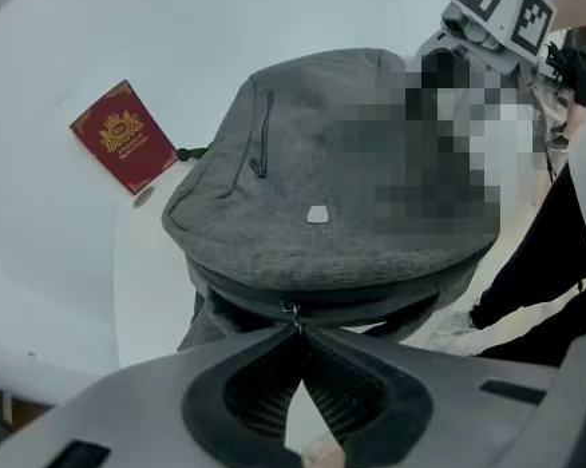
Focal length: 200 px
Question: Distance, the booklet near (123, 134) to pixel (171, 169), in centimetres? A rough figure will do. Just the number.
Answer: 14

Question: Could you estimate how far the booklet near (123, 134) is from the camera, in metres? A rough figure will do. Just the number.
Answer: 0.34

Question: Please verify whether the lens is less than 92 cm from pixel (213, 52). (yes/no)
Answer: Yes.

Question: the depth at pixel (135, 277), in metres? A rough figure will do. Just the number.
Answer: 0.29

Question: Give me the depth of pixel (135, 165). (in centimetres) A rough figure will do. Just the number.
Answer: 39

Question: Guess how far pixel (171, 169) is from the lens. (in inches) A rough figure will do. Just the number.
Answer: 17

